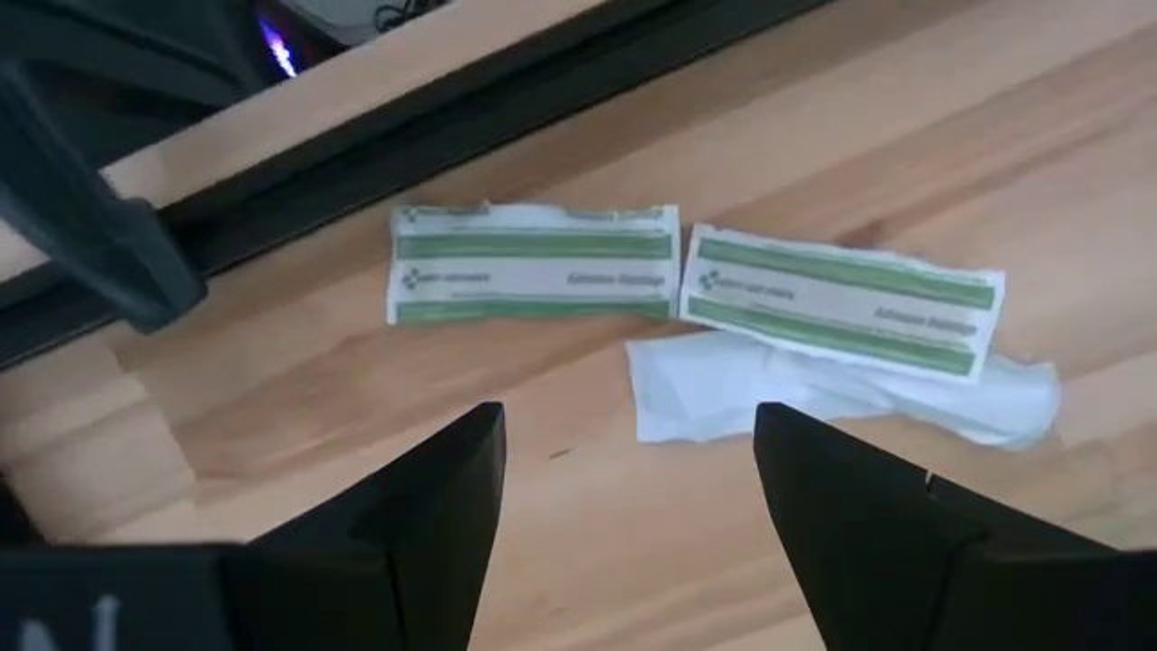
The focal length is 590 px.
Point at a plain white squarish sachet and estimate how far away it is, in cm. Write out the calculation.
Position in the image: (705, 377)
Endpoints: (632, 386), (1061, 394)
Size in pixels = √((1061 − 632)² + (394 − 386)²) = 429 px
Real size ≈ 12.9 cm
Distance = focal length × real size ÷ size in pixels = 590 × 12.9 ÷ 429 = 17.7 cm
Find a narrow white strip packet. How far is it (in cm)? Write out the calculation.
Position in the image: (525, 261)
Endpoints: (392, 265), (679, 259)
Size in pixels = √((679 − 392)² + (265 − 259)²) = 287 px
Real size ≈ 8.2 cm
Distance = focal length × real size ÷ size in pixels = 590 × 8.2 ÷ 287 = 16.9 cm
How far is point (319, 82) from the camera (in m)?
0.158
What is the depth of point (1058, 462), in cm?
18.2
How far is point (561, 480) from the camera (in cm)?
18.6
